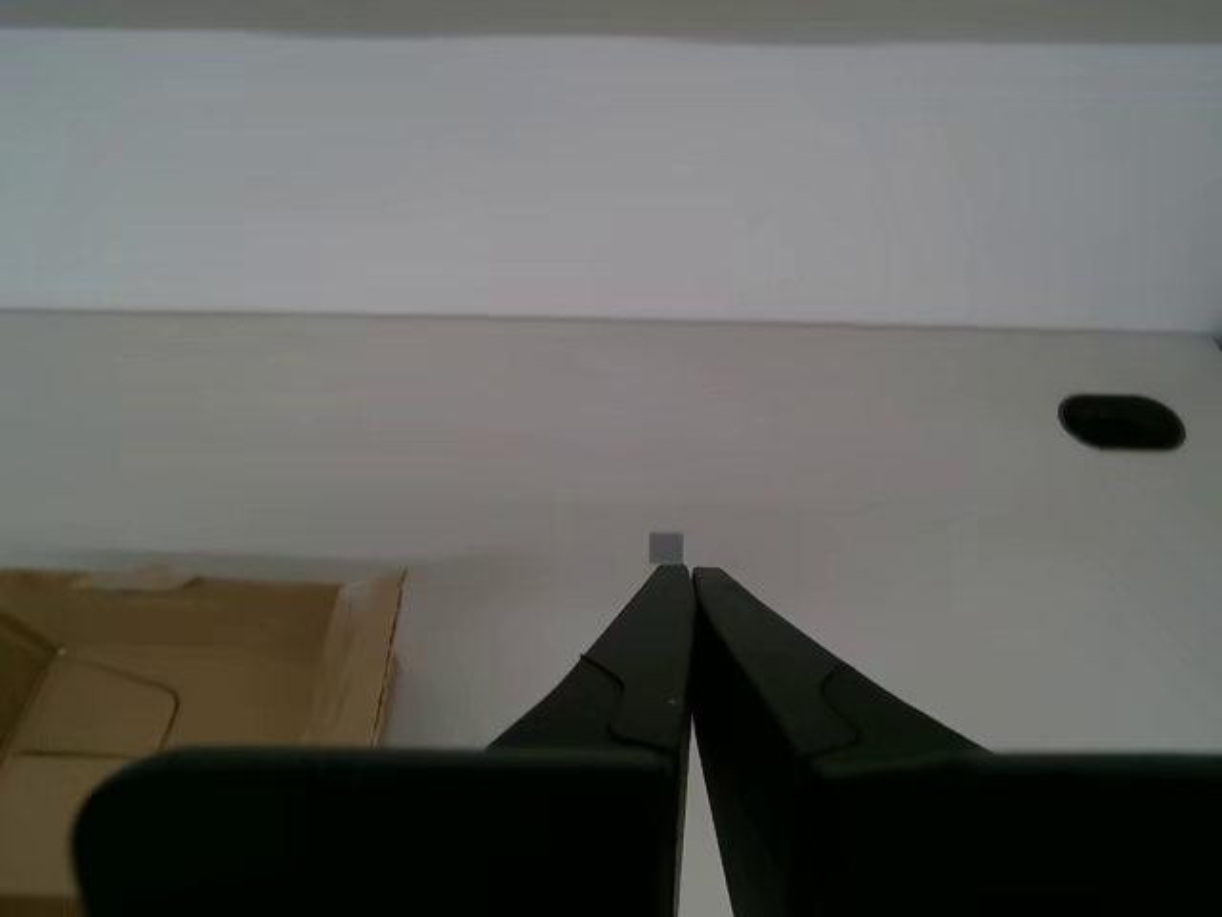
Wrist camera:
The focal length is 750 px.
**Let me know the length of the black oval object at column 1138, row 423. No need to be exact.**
10 centimetres

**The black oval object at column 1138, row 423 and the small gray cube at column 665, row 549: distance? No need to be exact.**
41 centimetres

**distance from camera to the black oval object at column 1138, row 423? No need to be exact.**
61 centimetres

